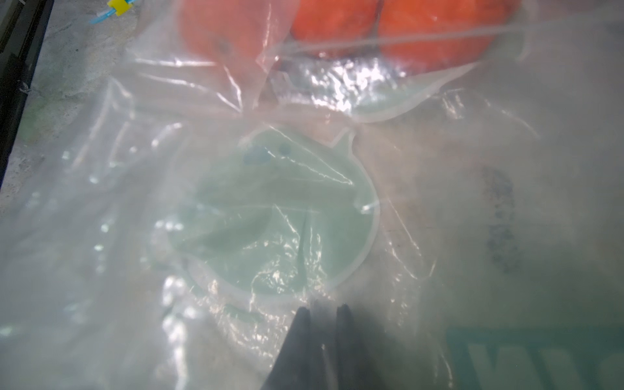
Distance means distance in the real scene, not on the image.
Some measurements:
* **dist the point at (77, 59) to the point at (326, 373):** 32.5 cm
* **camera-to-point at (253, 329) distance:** 9.7 cm
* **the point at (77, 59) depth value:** 21.0 cm
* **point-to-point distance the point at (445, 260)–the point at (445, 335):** 2.9 cm
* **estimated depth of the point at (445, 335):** 9.2 cm
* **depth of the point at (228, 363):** 9.3 cm
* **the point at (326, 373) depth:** 8.9 cm
